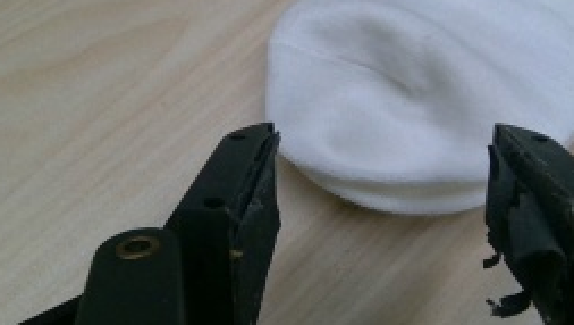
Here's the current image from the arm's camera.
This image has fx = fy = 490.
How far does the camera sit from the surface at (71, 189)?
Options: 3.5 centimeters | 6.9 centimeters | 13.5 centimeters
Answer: 13.5 centimeters
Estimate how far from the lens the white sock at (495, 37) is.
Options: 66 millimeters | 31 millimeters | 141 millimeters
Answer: 141 millimeters
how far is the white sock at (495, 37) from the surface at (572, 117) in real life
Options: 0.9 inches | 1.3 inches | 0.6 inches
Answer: 1.3 inches
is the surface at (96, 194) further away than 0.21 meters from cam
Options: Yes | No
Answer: No
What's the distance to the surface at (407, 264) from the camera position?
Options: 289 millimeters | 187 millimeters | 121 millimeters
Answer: 121 millimeters
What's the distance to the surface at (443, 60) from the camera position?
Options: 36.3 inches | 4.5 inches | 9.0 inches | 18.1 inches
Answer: 4.5 inches
